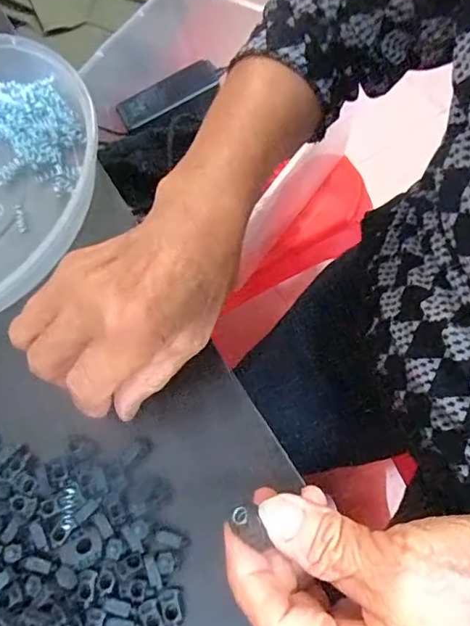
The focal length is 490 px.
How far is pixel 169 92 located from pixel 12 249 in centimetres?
38.4

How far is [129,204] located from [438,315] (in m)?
0.310

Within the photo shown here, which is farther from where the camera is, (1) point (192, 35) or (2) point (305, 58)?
(1) point (192, 35)

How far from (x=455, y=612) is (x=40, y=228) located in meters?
0.301

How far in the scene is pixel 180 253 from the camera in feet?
0.728

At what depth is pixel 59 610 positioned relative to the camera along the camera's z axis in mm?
229

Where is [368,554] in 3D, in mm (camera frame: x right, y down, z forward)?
(46, 82, 170)

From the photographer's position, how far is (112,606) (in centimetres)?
23.0

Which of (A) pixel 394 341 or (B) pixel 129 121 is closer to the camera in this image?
(A) pixel 394 341

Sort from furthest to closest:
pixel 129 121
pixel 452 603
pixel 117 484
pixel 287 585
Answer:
pixel 129 121, pixel 117 484, pixel 287 585, pixel 452 603

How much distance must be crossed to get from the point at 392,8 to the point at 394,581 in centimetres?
27.5

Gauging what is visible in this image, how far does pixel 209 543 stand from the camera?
0.812 feet

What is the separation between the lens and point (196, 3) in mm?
615

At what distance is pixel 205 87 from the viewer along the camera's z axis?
0.610 metres

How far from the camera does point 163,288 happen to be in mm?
211

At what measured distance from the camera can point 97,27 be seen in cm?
69.1

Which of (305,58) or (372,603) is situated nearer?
(372,603)

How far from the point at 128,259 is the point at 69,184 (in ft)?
0.439

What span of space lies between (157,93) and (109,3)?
226 mm

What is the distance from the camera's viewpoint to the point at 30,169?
0.334m

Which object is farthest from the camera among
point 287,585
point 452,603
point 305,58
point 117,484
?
point 305,58

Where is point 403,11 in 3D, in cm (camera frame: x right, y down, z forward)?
(9.2, -16.5, 26.2)

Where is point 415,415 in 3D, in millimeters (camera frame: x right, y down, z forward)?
(119, 67, 325)
